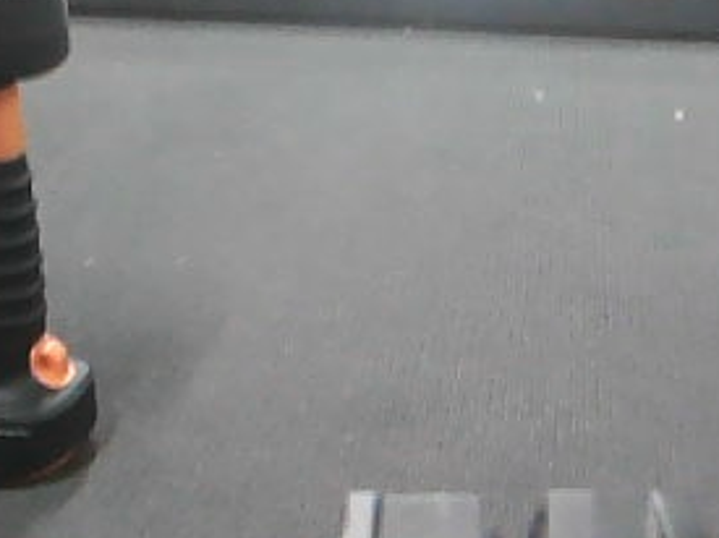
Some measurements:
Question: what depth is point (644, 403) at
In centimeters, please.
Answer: 45.6

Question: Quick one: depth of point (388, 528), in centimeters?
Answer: 10.8

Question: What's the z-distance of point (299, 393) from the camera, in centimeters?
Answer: 47.4

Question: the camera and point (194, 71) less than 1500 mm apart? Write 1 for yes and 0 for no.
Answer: 1

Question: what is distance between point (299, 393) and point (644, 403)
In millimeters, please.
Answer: 124

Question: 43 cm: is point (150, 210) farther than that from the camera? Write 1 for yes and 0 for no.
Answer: 1

